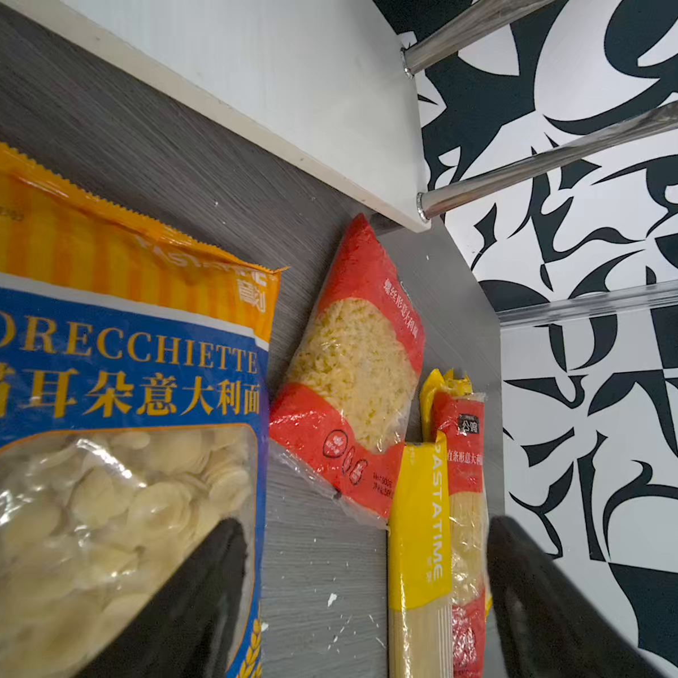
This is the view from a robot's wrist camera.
Query: Were the photo reflected across its horizontal midline, where would the blue-and-orange plastic orecchiette bag @ [38, 415] end up, right or left?
Result: left
Query: To turn away from the blue-and-orange plastic orecchiette bag @ [38, 415], should the wrist camera pan left or right?
Result: right
